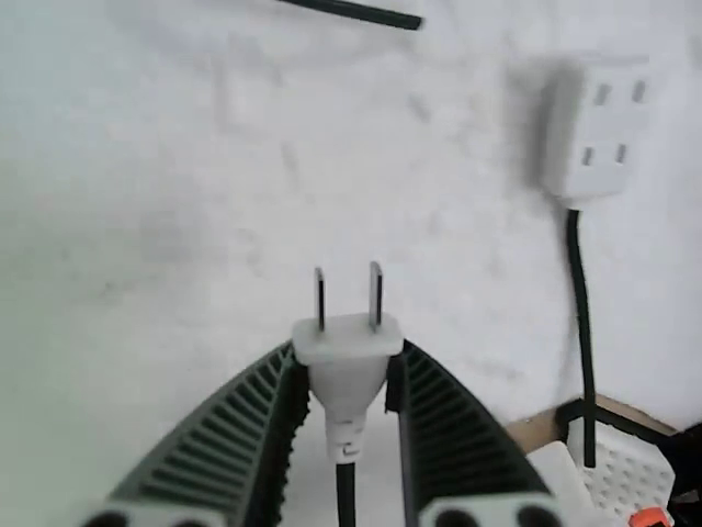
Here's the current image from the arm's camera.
The distance from the camera to the plug near (346, 344) is 11.7 centimetres.
The spot at (386, 184) and the plug near (346, 344) are 10.0 centimetres apart.
The spot at (85, 246) lies at a distance from the spot at (98, 209) of about 2.0 centimetres.
When the spot at (80, 482) and the spot at (386, 184) are compared by camera distance, the farther is the spot at (80, 482).
